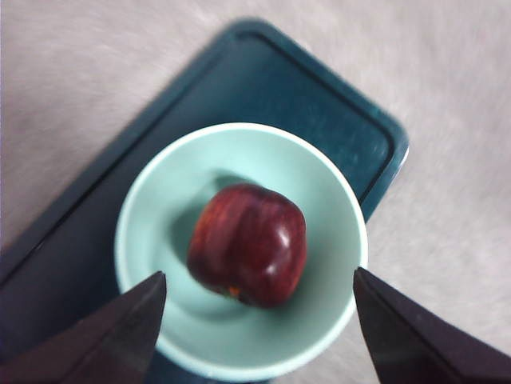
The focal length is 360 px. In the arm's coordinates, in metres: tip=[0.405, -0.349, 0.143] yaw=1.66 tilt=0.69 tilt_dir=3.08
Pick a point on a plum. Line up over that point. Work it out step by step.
Plum: at (248, 244)
Spot straight below the gripper: (248, 292)
Offset right in the picture ≈ 0.000 m
Offset up in the picture ≈ 0.023 m
Picture right, in the arm's axes = (cos(yaw), sin(yaw)) = (cos(1.66), sin(1.66)) = (-0.089, 0.996)
Picture up, in the arm's axes = (-sin(yaw), cos(yaw)) = (-0.996, -0.089)
Move = offset right * picture right + offset up * picture up = 0.000 * (-0.089, 0.996) + 0.023 * (-0.996, -0.089) = (-0.023, -0.002) m
New position = tip + move = (0.405, -0.349) + (-0.023, -0.002) = (0.382, -0.351) m
Distance to move = sqrt((-0.023)^2 + (-0.002)^2) = 0.023 m
Lined up to begin with (within 0.02 m)? 0.023 >= 0.02, so no
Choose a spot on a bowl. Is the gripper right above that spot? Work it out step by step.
Bowl: at (144, 232)
Spot straight below the gripper: (248, 292)
Offset right in the picture ≈ -0.054 m
Offset up in the picture ≈ 0.031 m
Picture right, in the arm's axes = (cos(yaw), sin(yaw)) = (cos(1.66), sin(1.66)) = (-0.089, 0.996)
Picture up, in the arm's axes = (-sin(yaw), cos(yaw)) = (-0.996, -0.089)
Move = offset right * picture right + offset up * picture up = -0.054 * (-0.089, 0.996) + 0.031 * (-0.996, -0.089) = (-0.026, -0.057) m
New position = tip + move = (0.405, -0.349) + (-0.026, -0.057) = (0.379, -0.406) m
Distance to move = sqrt((-0.026)^2 + (-0.057)^2) = 0.063 m
Lined up (within 0.02 m)? 0.063 >= 0.02, so no
